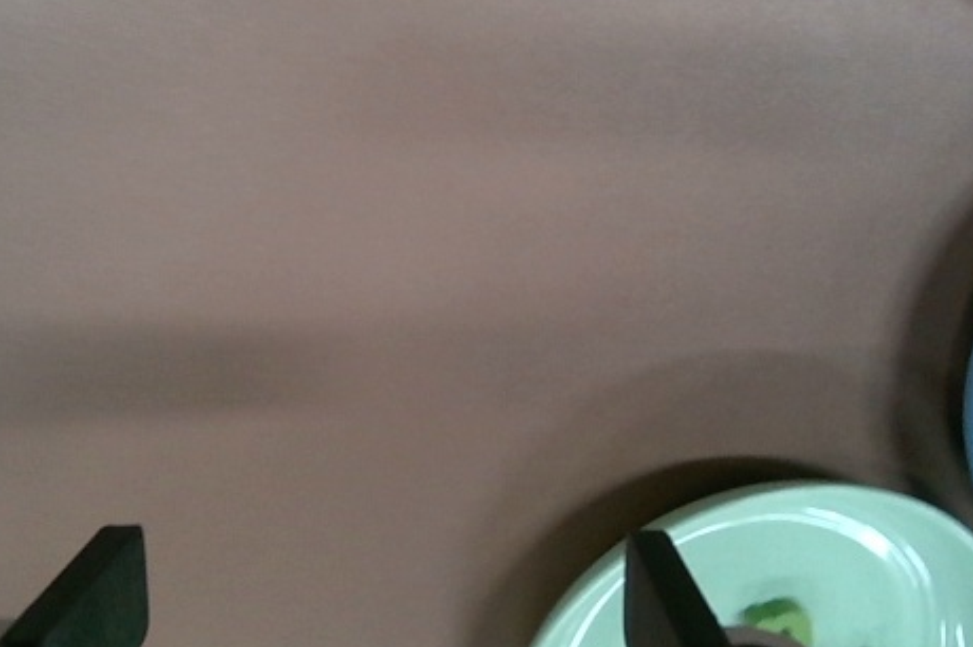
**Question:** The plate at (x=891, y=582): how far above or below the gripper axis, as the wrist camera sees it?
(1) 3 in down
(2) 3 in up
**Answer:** (1) 3 in down

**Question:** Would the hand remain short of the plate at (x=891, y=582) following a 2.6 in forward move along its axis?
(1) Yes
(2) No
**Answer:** (1) Yes

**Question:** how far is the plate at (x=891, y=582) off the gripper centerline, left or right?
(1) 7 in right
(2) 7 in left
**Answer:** (1) 7 in right

